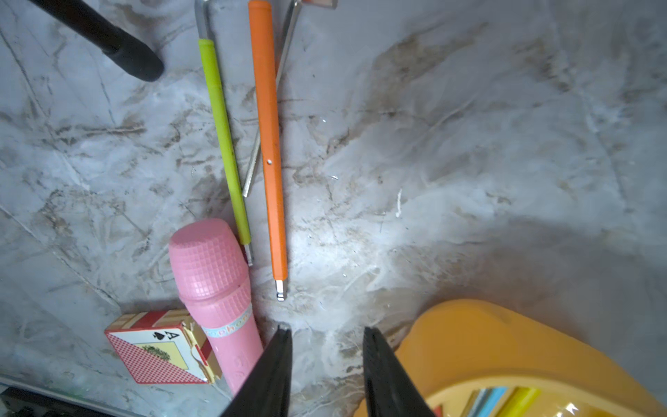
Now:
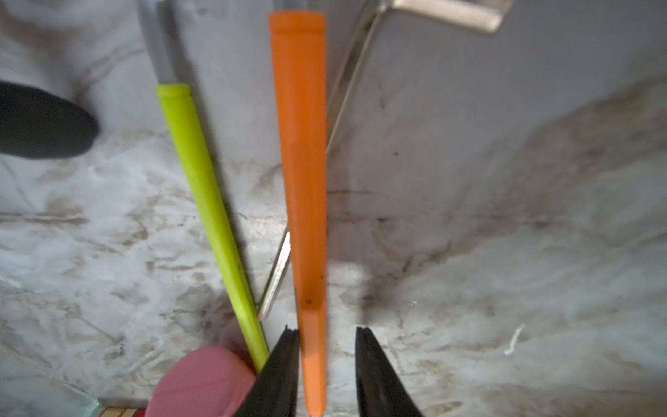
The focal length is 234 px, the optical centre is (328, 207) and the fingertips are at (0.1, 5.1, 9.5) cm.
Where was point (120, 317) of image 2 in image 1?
[151, 211]
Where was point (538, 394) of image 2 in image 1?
[425, 253]
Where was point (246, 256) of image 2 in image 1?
[237, 149]
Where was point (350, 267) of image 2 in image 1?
[296, 152]
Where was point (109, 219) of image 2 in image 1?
[159, 128]
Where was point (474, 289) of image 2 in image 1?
[367, 163]
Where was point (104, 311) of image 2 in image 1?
[142, 206]
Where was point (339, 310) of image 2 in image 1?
[293, 188]
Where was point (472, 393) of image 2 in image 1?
[384, 258]
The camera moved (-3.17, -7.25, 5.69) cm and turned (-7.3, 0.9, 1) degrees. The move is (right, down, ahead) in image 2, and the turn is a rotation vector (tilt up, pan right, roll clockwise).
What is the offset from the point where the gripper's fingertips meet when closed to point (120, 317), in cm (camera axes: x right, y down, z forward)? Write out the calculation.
Same point in image 1: (151, 211)
Lens distortion: small
Corrected for the turn = (151, 211) rotated by (7.3, -0.9, -1) degrees = (144, 184)
Parallax in y = 184 - 317 = -133 px
Pixels from centre = 184 - 207 = -23 px
Depth = (focal length * move down - pixels from centre * move ahead) / parallax = (234 * (-7.25) - (-23) * 5.69) / (-133) = (-1696.5 - (-130.87)) / (-133) = -1565.63 / (-133) = 11.8 cm
Right of the camera ~ -10.5 cm
Down from the camera ~ 5.2 cm
Offset = (right, down, depth) - fingertips = (-10.5, 5.2, 11.8) - (0.1, 5.1, 9.5) = (-10.6, 0.1, 2.3) cm
Would closing now pinch that exact spot? no
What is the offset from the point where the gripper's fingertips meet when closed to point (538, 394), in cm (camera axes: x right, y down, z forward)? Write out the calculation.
Same point in image 1: (425, 253)
Lens distortion: small
Corrected for the turn = (425, 253) rotated by (7.3, -0.9, -1) degrees = (420, 221)
Parallax in y = 221 - 394 = -173 px
Pixels from centre = 221 - 207 = 14 px
Depth = (focal length * move down - pixels from centre * move ahead) / parallax = (234 * (-7.25) - 14 * 5.69) / (-173) = (-1696.5 - 79.66) / (-173) = -1776.16 / (-173) = 10.3 cm
Right of the camera ~ 9.2 cm
Down from the camera ~ 7.7 cm
Offset = (right, down, depth) - fingertips = (9.2, 7.7, 10.3) - (0.1, 5.1, 9.5) = (9.1, 2.6, 0.8) cm
Would closing now pinch that exact spot? no
